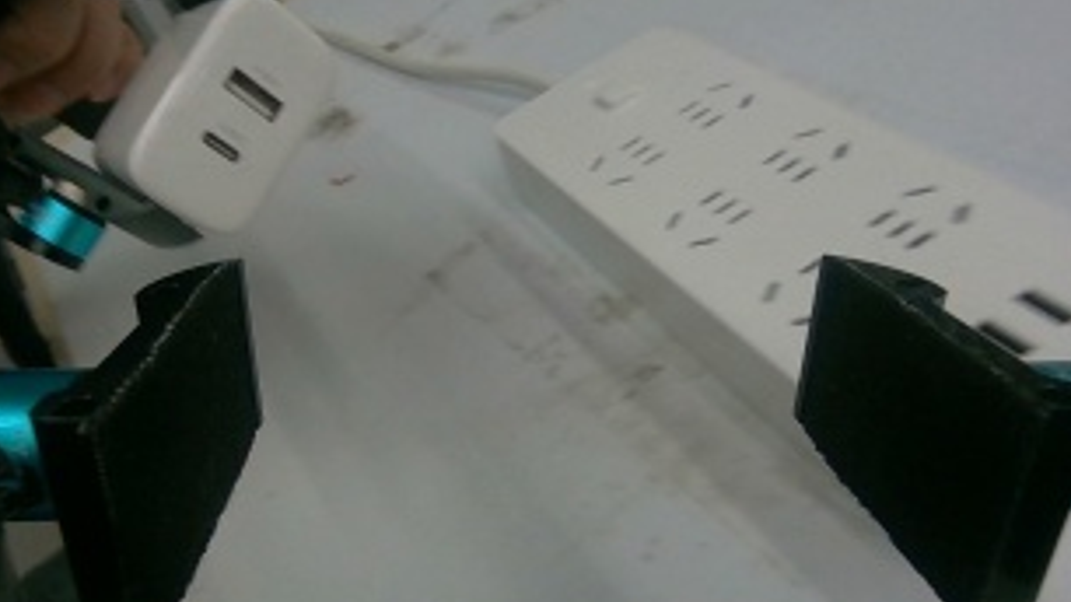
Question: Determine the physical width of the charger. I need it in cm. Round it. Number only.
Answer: 4

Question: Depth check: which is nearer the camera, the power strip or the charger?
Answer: charger

